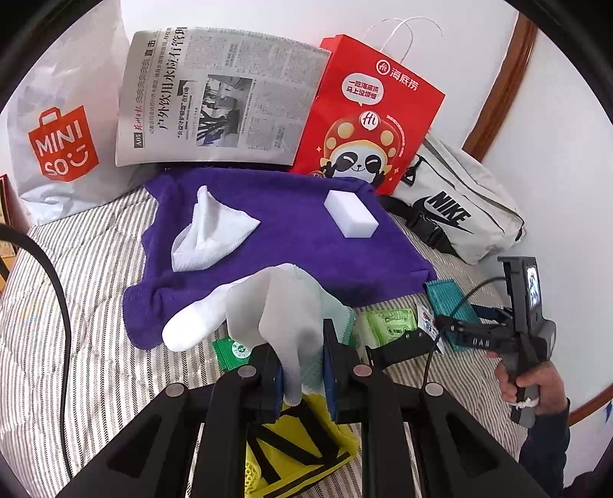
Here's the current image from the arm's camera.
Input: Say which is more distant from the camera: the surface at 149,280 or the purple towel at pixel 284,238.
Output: the purple towel at pixel 284,238
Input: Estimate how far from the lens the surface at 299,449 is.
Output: 0.135m
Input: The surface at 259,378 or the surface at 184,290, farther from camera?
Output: the surface at 184,290
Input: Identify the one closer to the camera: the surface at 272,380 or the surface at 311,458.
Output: the surface at 272,380
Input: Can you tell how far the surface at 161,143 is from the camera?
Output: 0.219m
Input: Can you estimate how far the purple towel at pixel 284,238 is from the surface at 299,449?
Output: 0.233m
